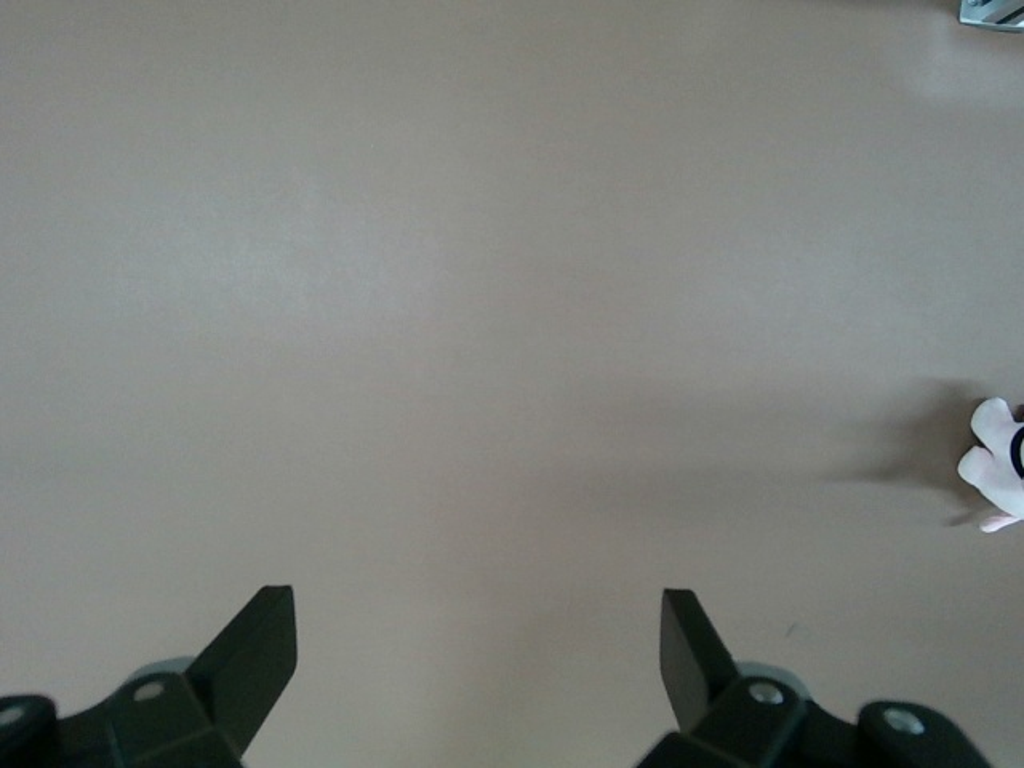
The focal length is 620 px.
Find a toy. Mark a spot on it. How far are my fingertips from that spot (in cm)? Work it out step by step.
Where the fingertips would meet: pixel (478, 625), depth ≈ 16.4 cm
Toy: pixel (994, 468), depth ≈ 63.6 cm
Forward = object depth − fingertip depth = 63.6 − 16.4 = 47.2 cm
Right of the fingertips ≈ 50.5 cm
Down from the fingertips ≈ 1.8 cm
Distance = √(forward² + right² + down²) = √(47.2² + 50.5² + 1.8²) = 69.1 cm
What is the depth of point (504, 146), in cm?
61.4
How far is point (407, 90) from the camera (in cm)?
60.4
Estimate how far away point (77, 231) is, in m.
0.605
